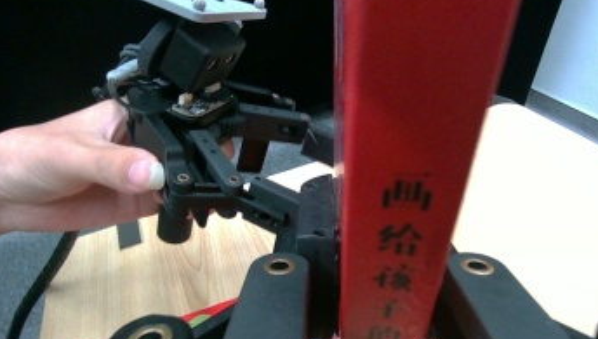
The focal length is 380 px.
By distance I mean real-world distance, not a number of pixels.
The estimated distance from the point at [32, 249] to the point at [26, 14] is 786 millimetres.
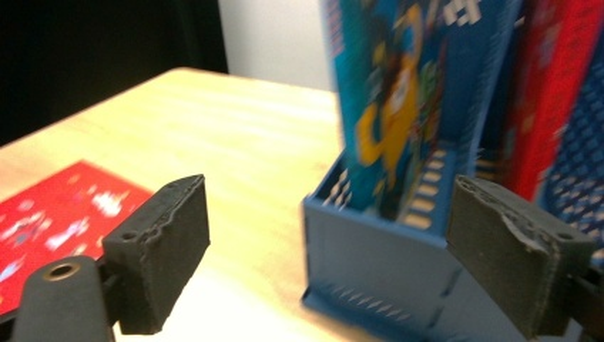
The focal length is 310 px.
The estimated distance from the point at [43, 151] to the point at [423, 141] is 470 millimetres.
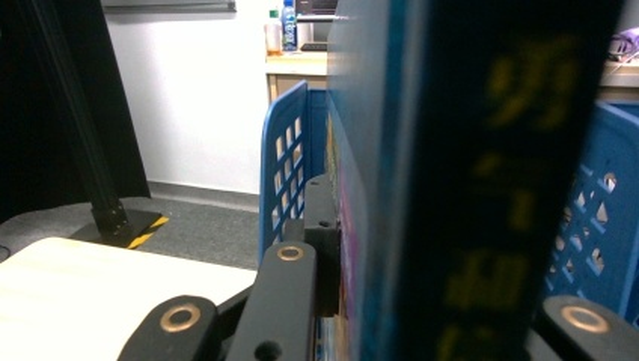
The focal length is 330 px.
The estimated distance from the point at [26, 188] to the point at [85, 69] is 597 millimetres.
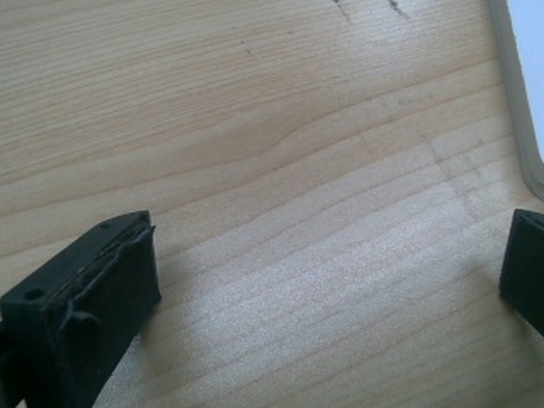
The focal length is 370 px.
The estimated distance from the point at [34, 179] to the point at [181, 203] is 49 millimetres.
